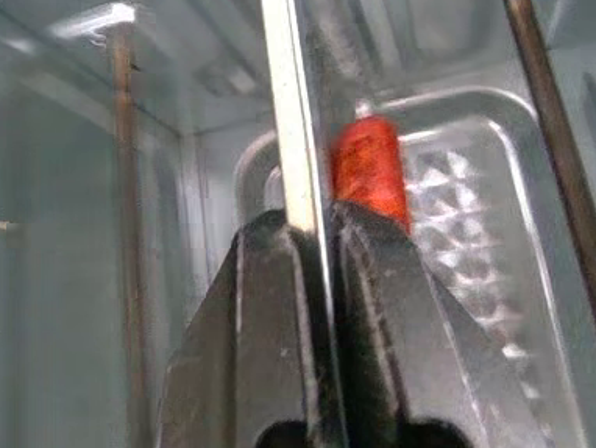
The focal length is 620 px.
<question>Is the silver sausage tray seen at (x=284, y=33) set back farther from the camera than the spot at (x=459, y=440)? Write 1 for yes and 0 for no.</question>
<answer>1</answer>
